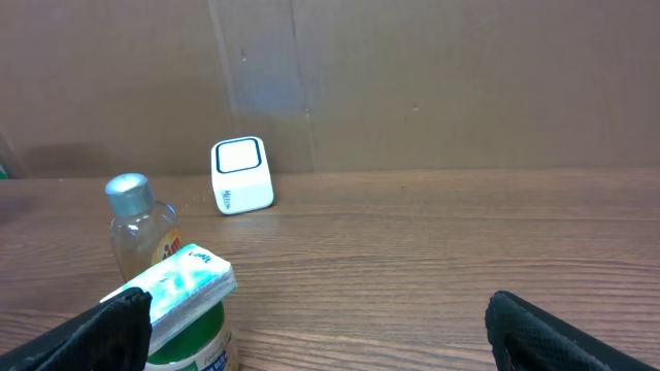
In the photo, do the fingertips sit to the right or to the left of the silver cap at (129, 192)?
right
To get the white box-shaped scanner over to the silver cap at (129, 192), would it have to go right or left in the image?
left
If the silver cap at (129, 192) were pushed to the white box-shaped scanner, would it move closer to the viewer or farther from the viewer?
farther
